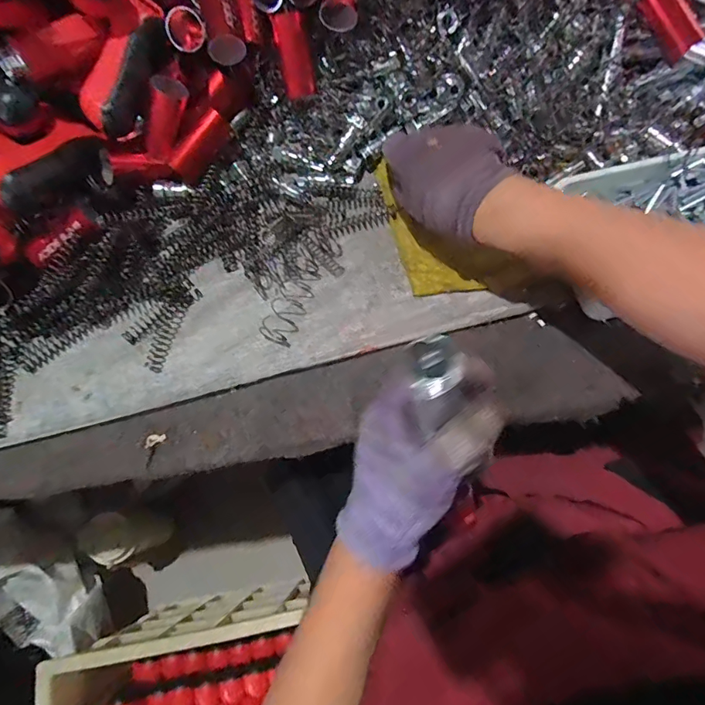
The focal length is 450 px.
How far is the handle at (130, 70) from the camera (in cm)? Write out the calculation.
Edges: (160, 17), (99, 130)
Real size ~ 10.7 cm
Size in pixels = sqrt((160 - 99)**2 + (130 - 17)**2) = 128 px
Depth = focal length * real size / size in pixels = 450 * 10.7 / 128 = 37.6 cm
